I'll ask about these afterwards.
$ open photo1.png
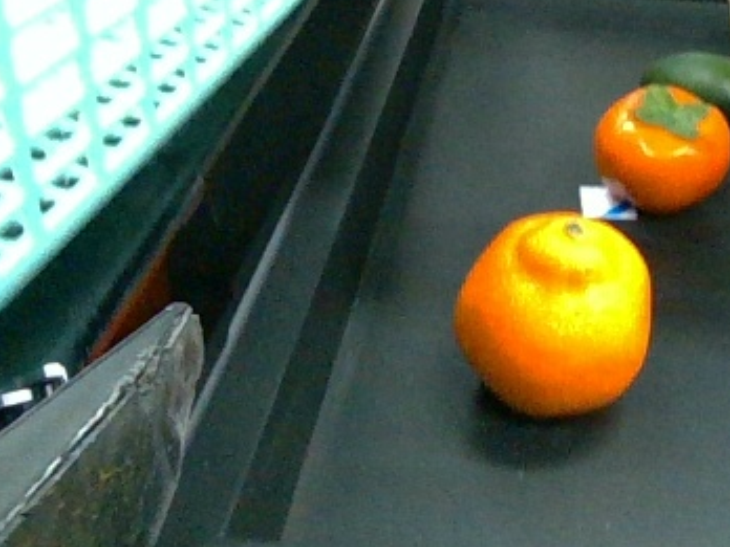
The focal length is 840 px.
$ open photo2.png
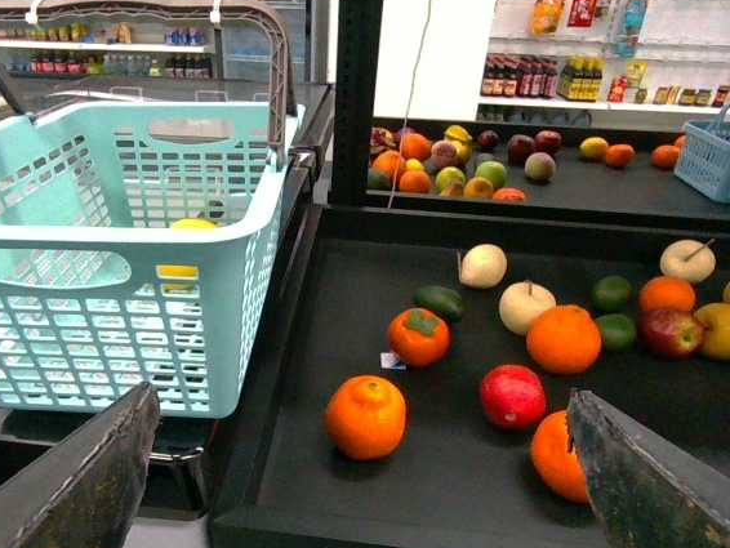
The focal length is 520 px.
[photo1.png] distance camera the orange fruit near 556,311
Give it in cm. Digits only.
38.7
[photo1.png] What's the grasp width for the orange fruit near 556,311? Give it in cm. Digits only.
9.6
